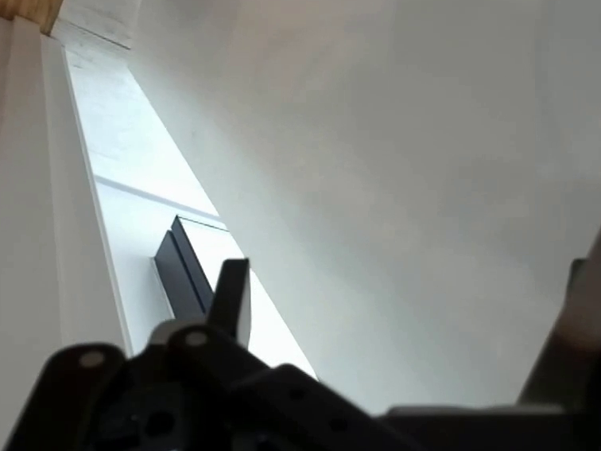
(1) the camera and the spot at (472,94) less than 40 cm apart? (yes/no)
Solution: Yes.
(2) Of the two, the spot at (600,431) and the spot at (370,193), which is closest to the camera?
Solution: The spot at (600,431).
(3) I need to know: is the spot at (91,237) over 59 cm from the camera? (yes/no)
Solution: No.
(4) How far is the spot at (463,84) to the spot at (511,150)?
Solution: ~4.6 cm.
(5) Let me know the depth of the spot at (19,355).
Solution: ~24.5 cm.
